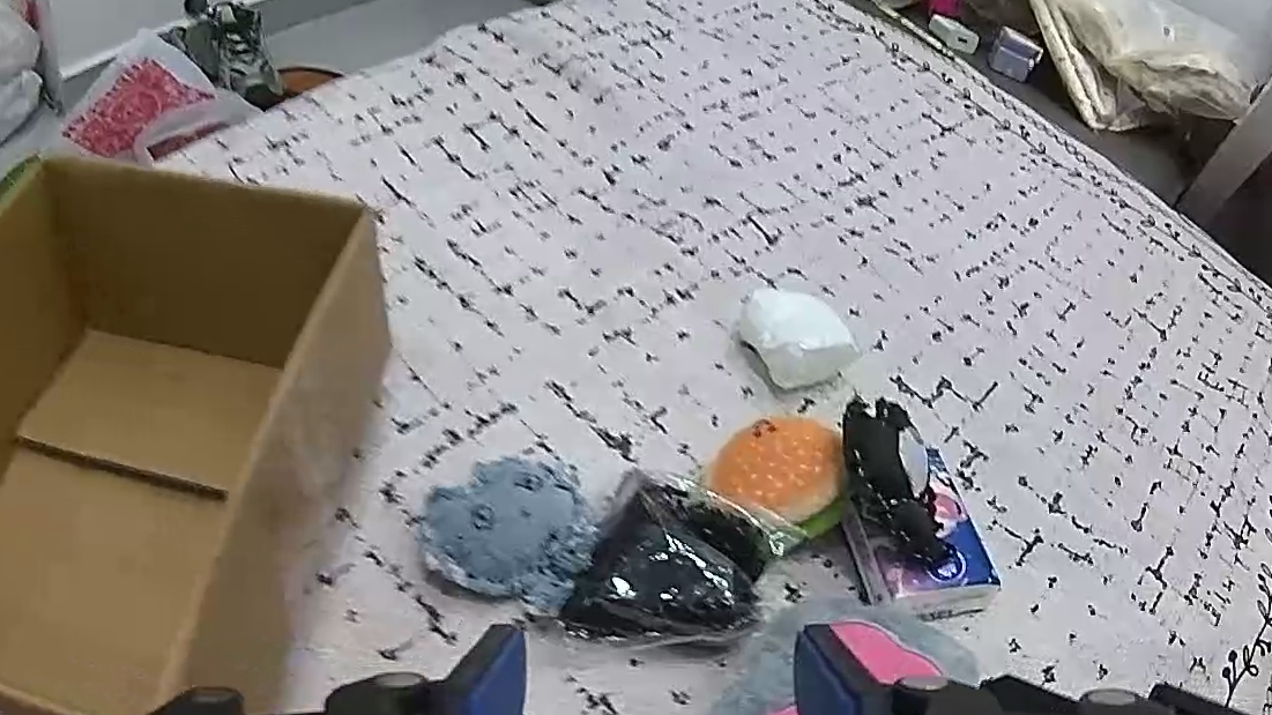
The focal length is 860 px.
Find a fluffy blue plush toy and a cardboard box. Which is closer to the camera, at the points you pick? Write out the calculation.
Fluffy blue plush toy: pixel (514, 531), depth ≈ 30.2 cm
Cardboard box: pixel (46, 526), depth ≈ 27.0 cm
Depths: 27.0 < 30.2
Answer: cardboard box
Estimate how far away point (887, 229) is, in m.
0.497
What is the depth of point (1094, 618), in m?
0.331
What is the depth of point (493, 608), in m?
0.301
